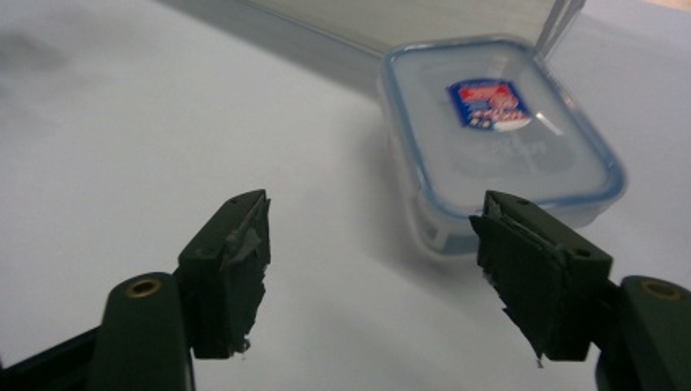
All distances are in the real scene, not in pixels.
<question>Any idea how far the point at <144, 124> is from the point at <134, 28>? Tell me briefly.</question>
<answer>About 14 centimetres, straight-line.</answer>
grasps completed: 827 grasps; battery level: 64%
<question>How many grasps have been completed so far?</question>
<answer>827 grasps</answer>
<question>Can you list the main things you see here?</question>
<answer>I can see a clear plastic tub with a lid and a sticker, two dark gripper fingers, and a pale surface underneath.</answer>
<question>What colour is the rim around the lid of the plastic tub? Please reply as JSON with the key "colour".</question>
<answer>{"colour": "blue"}</answer>
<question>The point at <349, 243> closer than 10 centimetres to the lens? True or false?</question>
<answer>False.</answer>
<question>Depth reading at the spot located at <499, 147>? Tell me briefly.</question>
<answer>Roughly 16 centimetres from the viewpoint.</answer>
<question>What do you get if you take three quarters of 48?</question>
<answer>Three quarters of 48 is 36.</answer>
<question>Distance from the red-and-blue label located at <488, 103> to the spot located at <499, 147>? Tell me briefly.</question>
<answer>About 3 centimetres, straight-line.</answer>
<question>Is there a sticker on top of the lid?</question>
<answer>Yes, there is.</answer>
